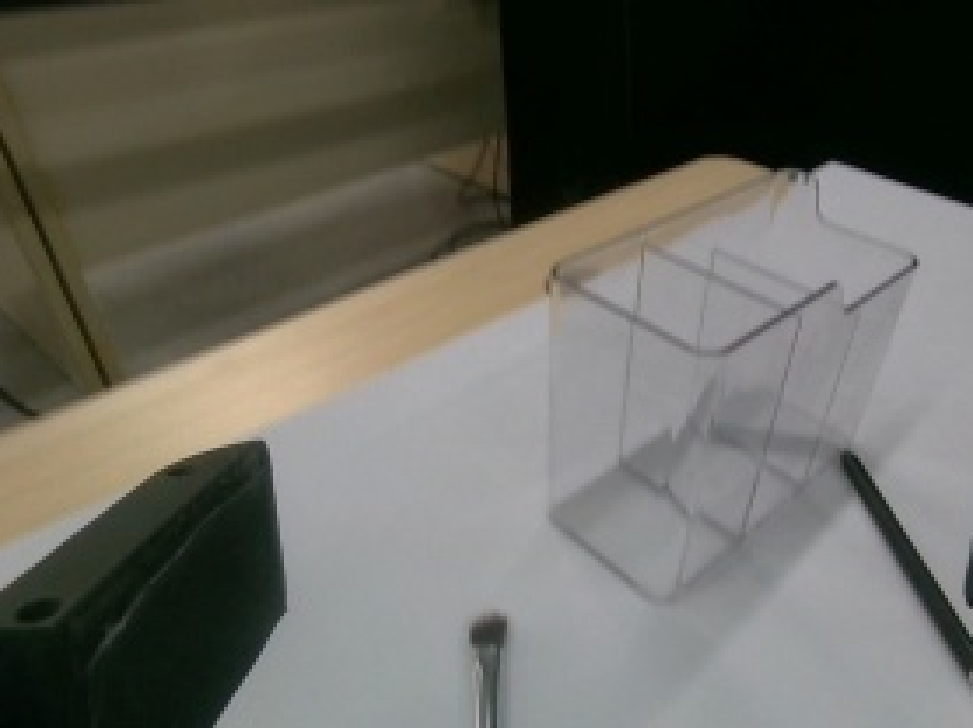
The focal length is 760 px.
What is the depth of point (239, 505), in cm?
8.1
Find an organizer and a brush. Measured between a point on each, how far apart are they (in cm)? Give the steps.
Organizer: pixel (726, 313), depth ≈ 23.4 cm
Brush: pixel (491, 628), depth ≈ 23.9 cm
Gap across the image ≈ 12.2 cm
Depth gap = 23.9 - 23.4 = 0.5 cm
Straight-line distance = √(gap across the image² + depth gap²) = √(12.2² + 0.5²) = 12.2 cm
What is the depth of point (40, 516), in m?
0.299
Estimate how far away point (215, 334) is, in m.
1.550
